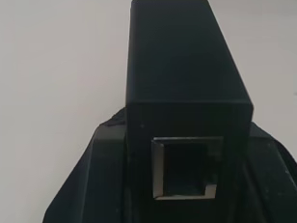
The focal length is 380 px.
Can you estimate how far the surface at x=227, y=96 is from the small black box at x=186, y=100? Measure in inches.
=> 0.3 in
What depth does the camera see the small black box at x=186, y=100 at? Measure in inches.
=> 2.4 in
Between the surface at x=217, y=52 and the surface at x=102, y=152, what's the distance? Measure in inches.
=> 1.2 in
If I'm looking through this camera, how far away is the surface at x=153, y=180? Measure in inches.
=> 2.7 in
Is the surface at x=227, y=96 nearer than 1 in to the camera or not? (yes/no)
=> no
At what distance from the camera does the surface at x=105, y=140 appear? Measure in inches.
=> 3.1 in
